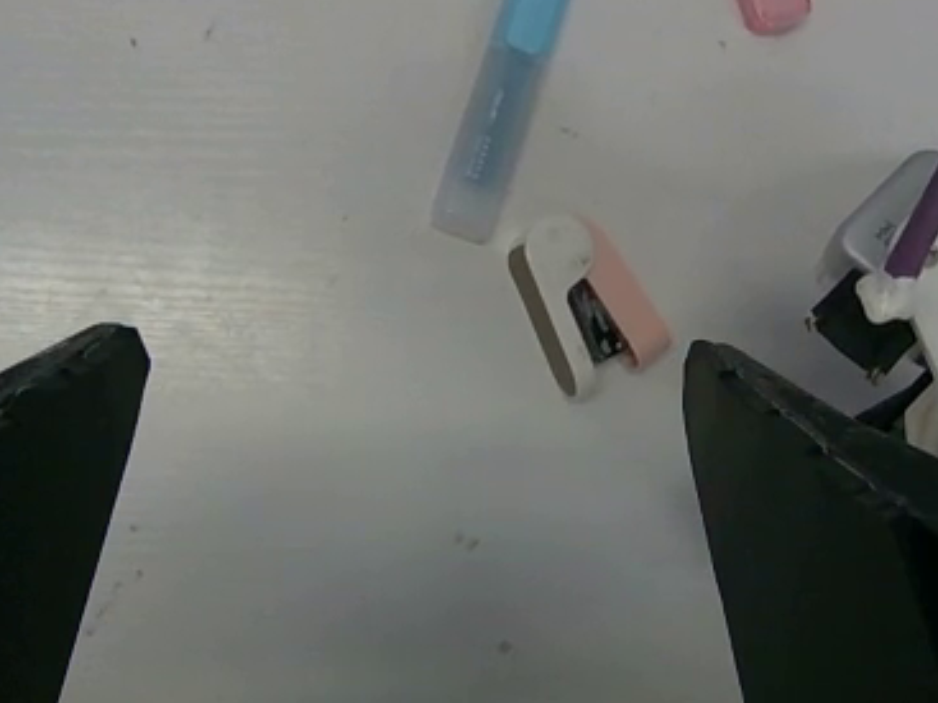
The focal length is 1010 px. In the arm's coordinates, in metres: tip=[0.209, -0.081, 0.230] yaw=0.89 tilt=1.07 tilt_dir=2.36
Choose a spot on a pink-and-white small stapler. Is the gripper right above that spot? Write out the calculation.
Pink-and-white small stapler: pixel (591, 313)
Going straight down, the gripper lands at: (320, 398)
Error right in the picture: about 0.095 m
Error up in the picture: about 0.031 m
Picture right, in the arm's axes = (cos(yaw), sin(yaw)) = (cos(0.89), sin(0.89)) = (0.629, 0.777)
Picture up, in the arm's axes = (-sin(yaw), cos(yaw)) = (-0.777, 0.629)
Move = error right * picture right + error up * picture up = 0.095 * (0.629, 0.777) + 0.031 * (-0.777, 0.629) = (0.036, 0.093) m
Target = tip + move = (0.209, -0.081) + (0.036, 0.093) = (0.245, 0.012) m
Distance to move = sqrt(0.036^2 + 0.093^2) = 0.100 m
Lined up (within 0.02 m)? 0.100 >= 0.02, so no
